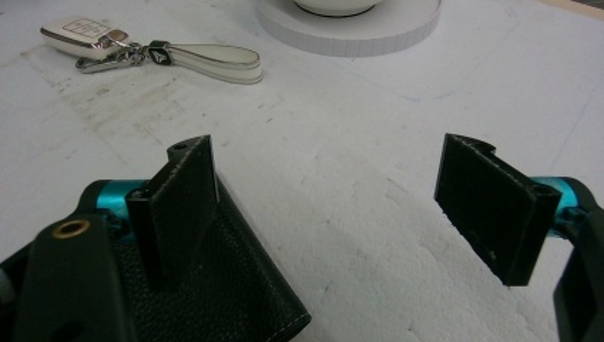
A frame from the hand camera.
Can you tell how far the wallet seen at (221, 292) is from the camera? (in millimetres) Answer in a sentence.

I'd estimate 124 millimeters.

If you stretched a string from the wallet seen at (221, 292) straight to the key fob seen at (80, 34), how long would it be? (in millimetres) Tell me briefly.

Straight line: 228 millimeters.

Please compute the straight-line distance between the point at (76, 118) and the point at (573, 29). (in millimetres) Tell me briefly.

About 389 millimeters apart.

